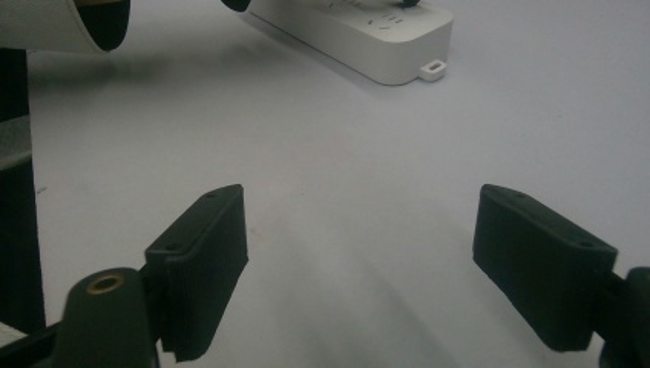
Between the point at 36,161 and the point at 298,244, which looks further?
the point at 36,161

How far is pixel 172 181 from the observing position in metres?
0.18

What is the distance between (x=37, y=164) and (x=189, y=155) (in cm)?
8.7

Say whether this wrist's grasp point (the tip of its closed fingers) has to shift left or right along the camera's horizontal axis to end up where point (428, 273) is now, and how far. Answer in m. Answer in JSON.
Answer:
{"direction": "right", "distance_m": 0.033}

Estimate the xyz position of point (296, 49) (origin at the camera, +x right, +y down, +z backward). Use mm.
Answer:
(-22, -107, -266)

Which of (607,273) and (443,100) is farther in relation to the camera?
(443,100)

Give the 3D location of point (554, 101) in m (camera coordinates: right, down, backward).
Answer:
(0.143, -0.051, -0.206)

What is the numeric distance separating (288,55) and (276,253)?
174 millimetres

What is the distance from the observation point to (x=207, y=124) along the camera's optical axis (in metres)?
0.21

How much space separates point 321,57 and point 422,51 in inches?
3.09

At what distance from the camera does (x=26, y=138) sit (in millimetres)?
215

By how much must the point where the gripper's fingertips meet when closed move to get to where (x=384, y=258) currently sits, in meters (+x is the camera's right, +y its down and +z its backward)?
(0.016, 0.025, -0.028)

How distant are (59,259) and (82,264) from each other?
1.2cm

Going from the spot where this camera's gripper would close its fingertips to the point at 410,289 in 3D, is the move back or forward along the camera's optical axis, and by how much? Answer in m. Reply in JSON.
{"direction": "forward", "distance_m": 0.019}

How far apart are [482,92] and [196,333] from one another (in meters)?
0.22

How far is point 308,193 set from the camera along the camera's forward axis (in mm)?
166

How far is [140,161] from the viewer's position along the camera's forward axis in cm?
18.7

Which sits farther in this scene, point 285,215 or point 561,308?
point 285,215

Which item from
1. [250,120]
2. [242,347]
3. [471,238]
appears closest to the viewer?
[242,347]

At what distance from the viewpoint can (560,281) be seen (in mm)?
69

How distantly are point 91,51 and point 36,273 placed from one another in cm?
15.2

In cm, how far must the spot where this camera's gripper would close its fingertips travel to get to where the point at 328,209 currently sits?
4.8

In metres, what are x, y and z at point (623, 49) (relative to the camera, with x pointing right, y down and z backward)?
(0.220, -0.099, -0.244)

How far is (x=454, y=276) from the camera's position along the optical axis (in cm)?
13.4

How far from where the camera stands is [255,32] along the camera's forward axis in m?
0.29

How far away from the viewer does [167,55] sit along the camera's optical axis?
0.27m

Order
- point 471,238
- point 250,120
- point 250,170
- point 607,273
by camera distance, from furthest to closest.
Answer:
point 250,120 → point 250,170 → point 471,238 → point 607,273
